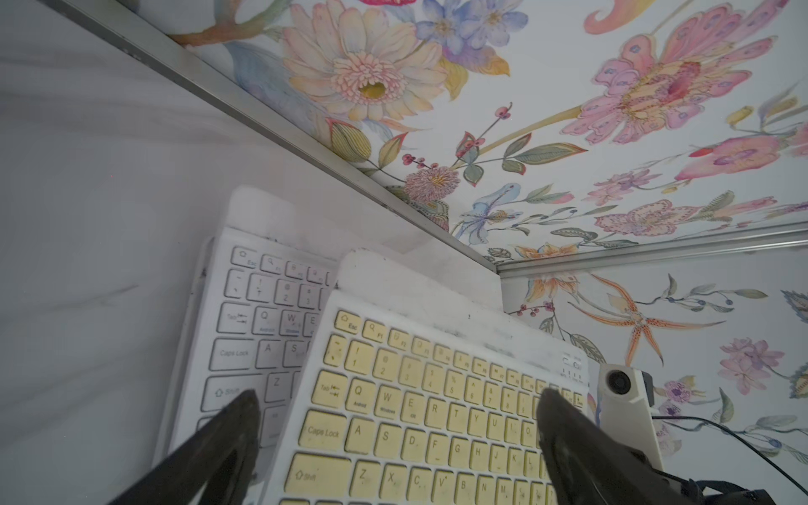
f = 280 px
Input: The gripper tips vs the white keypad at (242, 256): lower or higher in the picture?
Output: lower
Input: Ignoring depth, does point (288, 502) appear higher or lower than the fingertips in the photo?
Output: lower
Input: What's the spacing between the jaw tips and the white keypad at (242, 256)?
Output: 4.5 in
